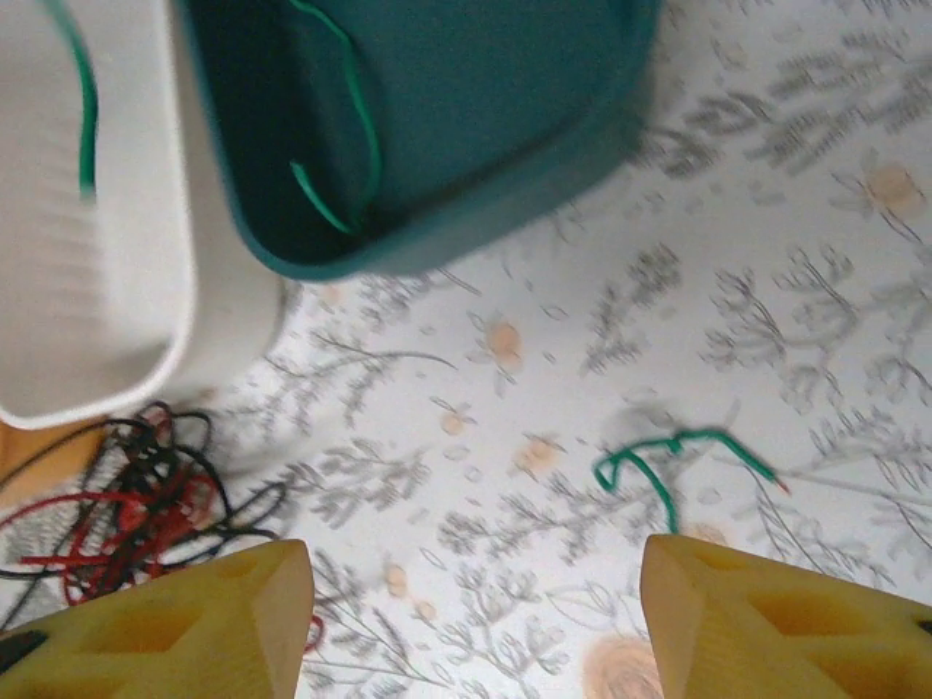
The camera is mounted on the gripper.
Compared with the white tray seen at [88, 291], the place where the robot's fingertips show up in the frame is lower.
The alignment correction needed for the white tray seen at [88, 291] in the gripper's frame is 230 mm left and 41 mm down.
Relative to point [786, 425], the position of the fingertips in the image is lower.
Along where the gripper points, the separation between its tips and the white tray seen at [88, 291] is 255 mm.
